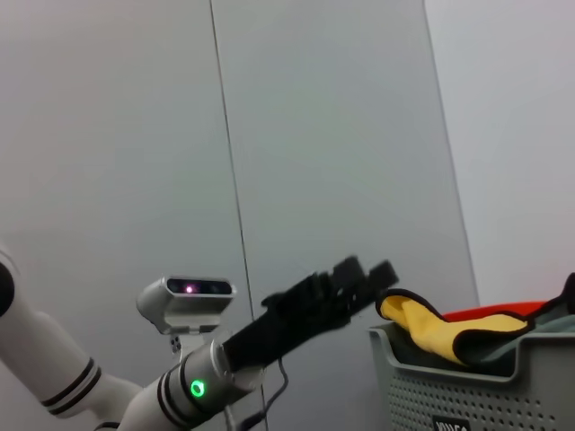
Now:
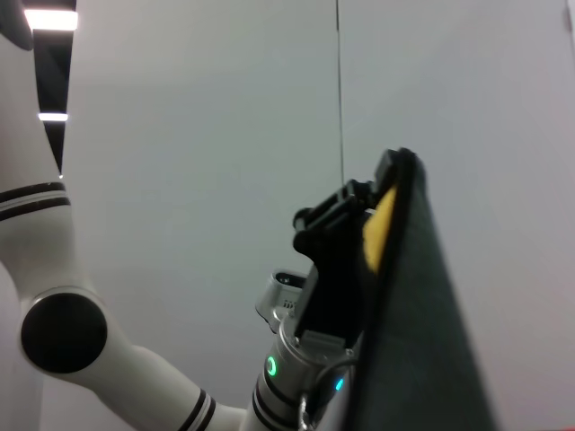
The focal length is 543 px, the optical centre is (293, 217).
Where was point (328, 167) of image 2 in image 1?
[211, 114]
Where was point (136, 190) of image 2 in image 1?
[18, 149]
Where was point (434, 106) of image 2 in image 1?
[303, 51]
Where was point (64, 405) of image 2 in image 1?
out of view
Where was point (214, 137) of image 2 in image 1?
[94, 90]
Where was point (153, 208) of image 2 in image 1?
[39, 166]
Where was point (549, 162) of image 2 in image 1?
[404, 97]
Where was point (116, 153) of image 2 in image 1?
out of view
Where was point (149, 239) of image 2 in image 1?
[39, 197]
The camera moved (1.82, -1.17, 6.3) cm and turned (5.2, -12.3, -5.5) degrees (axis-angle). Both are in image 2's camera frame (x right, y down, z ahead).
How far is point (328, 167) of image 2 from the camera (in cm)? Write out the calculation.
In image 1: (211, 114)
Lens distortion: small
Corrected for the turn = (211, 114) rotated by (-5.2, 12.3, 5.5) degrees = (336, 163)
Disparity in x = 336 − 328 = 8 px, too small to triangulate
Depth by eye ≈ 78.5 cm
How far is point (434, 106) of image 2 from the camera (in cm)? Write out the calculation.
In image 1: (303, 51)
Lens distortion: small
Corrected for the turn = (303, 51) rotated by (-5.2, 12.3, 5.5) degrees = (434, 107)
Disparity in y = 107 − 106 = 1 px, too small to triangulate
Depth by eye ≈ 81.7 cm
